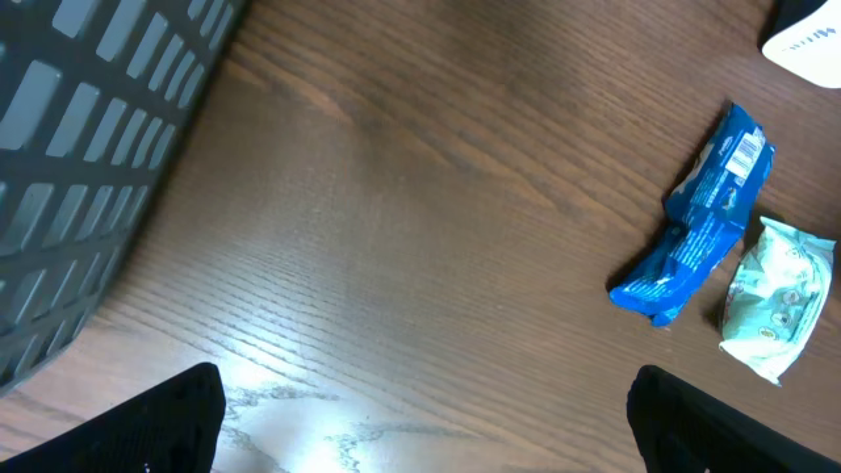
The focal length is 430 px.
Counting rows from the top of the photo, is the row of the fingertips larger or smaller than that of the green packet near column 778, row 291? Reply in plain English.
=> The row number is larger for the fingertips.
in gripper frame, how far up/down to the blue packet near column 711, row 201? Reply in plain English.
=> The gripper's vertical error to the blue packet near column 711, row 201, expressed in its own frame, is 3.7 cm down.
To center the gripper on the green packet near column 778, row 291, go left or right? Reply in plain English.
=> Measured against the claw, the green packet near column 778, row 291 lies right.
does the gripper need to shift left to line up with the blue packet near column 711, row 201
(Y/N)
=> N.
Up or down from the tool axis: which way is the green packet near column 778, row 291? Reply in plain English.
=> In the gripper's frame, pointing straight at the green packet near column 778, row 291 requires the gripper to move down.
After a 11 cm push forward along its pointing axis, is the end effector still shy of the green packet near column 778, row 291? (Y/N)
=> Y.
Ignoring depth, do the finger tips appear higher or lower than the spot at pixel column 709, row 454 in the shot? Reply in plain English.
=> In the shot, the finger tips appear higher than the spot at pixel column 709, row 454.
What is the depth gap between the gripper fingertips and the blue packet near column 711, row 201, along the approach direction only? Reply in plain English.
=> The forward offset of the blue packet near column 711, row 201 from the gripper's fingertips along the approach axis is 21.0 cm.
